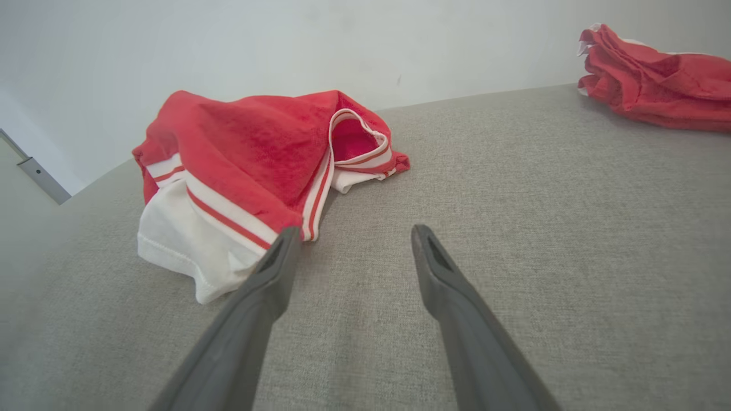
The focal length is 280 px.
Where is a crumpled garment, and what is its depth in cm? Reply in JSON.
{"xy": [245, 142], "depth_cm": 17.4}
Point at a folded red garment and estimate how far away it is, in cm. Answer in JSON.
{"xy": [657, 73], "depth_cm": 20.3}
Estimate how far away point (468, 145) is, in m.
0.252
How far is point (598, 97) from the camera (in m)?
0.248
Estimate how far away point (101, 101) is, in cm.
68.2
